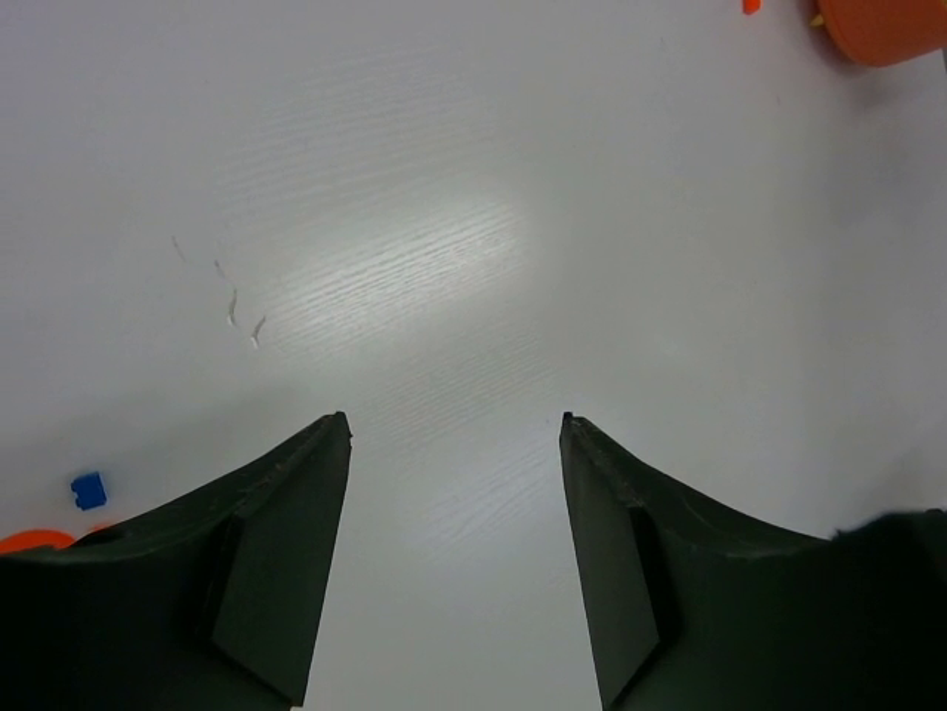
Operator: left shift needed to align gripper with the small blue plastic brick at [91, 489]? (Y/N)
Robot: Y.
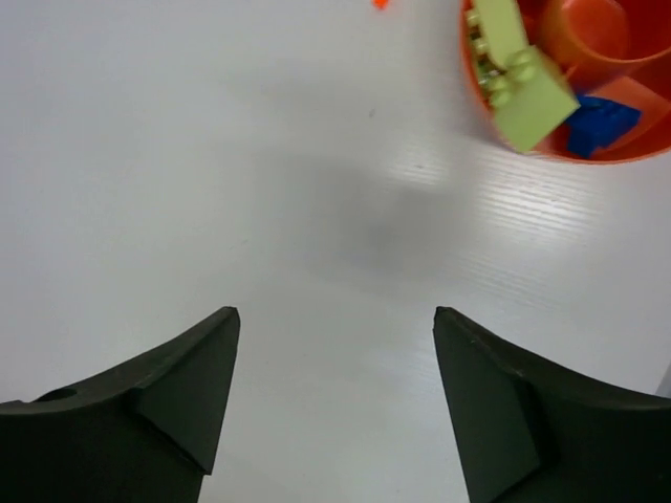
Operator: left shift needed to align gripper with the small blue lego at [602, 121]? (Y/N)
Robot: N.
